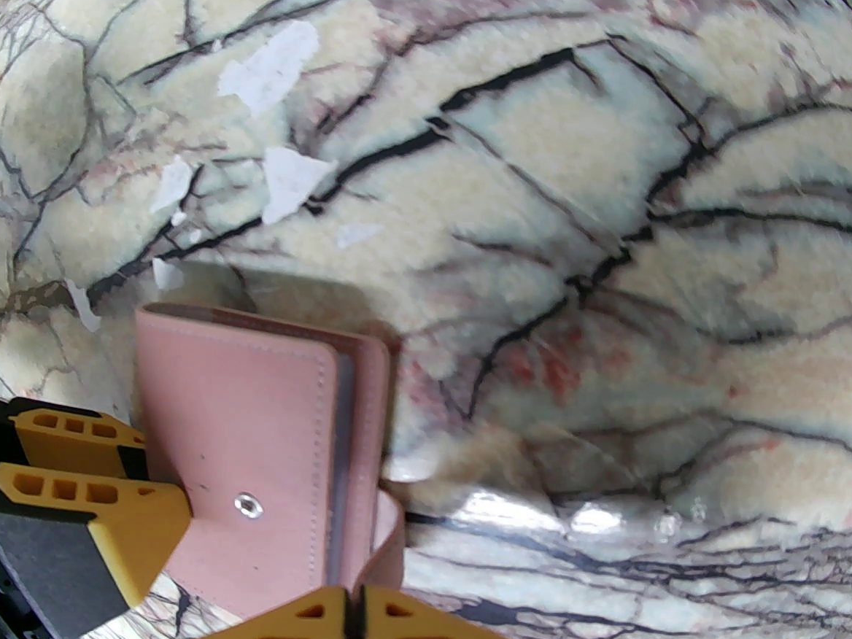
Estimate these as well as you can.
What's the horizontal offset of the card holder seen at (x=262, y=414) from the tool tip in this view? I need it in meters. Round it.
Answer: Left 0.03 m.
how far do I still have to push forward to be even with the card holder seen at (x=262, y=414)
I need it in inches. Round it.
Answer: 2 in.
